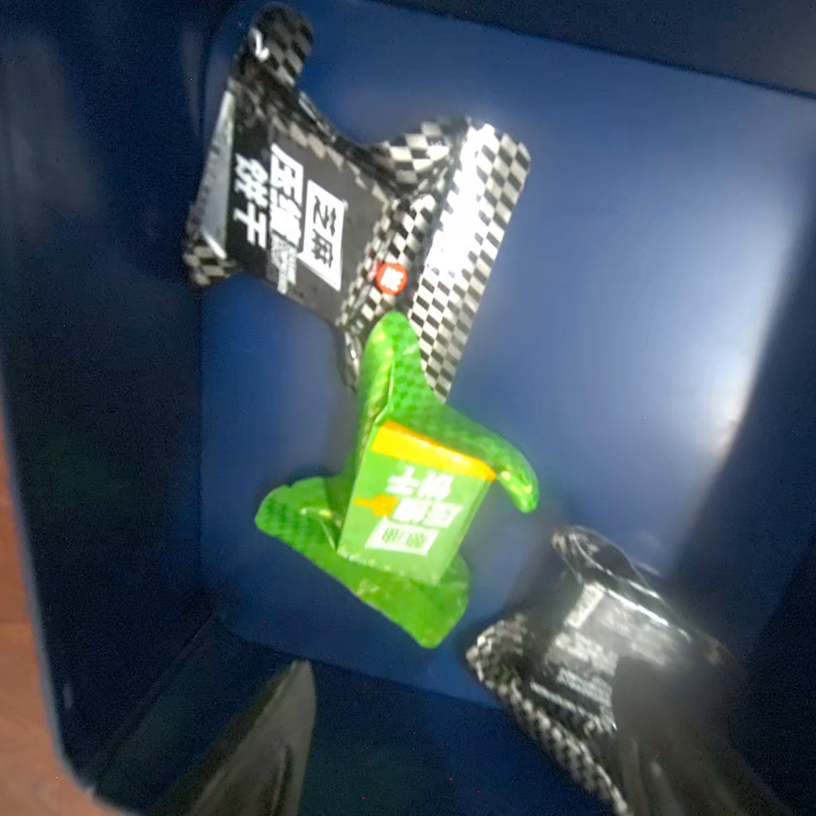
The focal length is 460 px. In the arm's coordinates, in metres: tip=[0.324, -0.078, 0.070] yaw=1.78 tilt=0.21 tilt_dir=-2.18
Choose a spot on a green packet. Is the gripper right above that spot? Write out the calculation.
Green packet: at (379, 522)
Where the gripper would land: (493, 530)
Gap right in the picture ≈ -0.029 m
Gap up in the picture ≈ 0.014 m
Picture right, in the arm's axes = (cos(yaw), sin(yaw)) = (cos(1.78), sin(1.78)) = (-0.208, 0.978)
Picture up, in the arm's axes = (-sin(yaw), cos(yaw)) = (-0.978, -0.208)
Move = gap right × picture right + gap up × picture up = -0.029 × (-0.208, 0.978) + 0.014 × (-0.978, -0.208) = (-0.008, -0.031) m
New position = tip + move = (0.324, -0.078) + (-0.008, -0.031) = (0.316, -0.109) m
Length of the move = √((-0.008)² + (-0.031)²) = 0.032 m
Lined up (within 0.02 m)? 0.032 ≥ 0.02, so no
